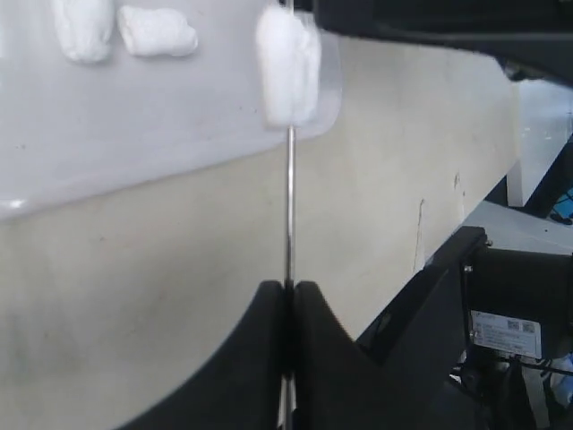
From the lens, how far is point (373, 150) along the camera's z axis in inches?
13.30

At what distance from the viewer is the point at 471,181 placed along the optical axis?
535mm

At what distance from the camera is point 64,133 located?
6.04 inches

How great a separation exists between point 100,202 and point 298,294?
96 mm

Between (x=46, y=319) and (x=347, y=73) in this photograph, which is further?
(x=347, y=73)

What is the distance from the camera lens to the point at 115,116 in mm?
168

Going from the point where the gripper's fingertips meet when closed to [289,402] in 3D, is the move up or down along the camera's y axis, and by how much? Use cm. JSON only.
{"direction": "down", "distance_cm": 1.9}

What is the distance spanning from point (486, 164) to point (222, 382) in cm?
59.0

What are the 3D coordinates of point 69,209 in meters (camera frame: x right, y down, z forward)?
(-0.076, 0.005, 0.157)

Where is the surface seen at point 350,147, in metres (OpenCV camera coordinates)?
(0.046, -0.034, 0.310)

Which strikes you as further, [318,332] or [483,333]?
[483,333]

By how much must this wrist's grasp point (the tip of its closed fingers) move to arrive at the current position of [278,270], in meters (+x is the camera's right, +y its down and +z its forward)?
(-0.005, 0.011, 0.127)

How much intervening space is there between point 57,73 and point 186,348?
12.3 centimetres

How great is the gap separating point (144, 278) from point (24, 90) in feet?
0.267

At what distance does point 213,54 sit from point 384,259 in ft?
0.710

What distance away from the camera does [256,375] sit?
0.073 meters

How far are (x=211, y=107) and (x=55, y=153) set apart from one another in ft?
0.245

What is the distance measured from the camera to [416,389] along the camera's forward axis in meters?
0.422

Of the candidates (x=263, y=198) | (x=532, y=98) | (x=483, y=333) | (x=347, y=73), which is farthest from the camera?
(x=532, y=98)

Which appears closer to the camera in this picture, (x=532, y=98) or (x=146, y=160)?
(x=146, y=160)

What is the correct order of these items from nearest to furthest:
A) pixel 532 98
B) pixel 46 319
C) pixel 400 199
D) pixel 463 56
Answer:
pixel 46 319, pixel 400 199, pixel 463 56, pixel 532 98

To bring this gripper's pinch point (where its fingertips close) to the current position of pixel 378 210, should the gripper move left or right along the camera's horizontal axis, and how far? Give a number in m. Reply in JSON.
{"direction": "right", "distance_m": 0.071}

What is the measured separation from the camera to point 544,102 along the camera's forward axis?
3.053 feet

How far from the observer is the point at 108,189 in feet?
0.537

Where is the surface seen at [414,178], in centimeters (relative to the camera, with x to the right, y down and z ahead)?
(11.7, -1.5, 39.9)

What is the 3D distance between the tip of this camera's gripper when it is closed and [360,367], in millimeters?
45

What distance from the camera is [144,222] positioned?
0.591ft
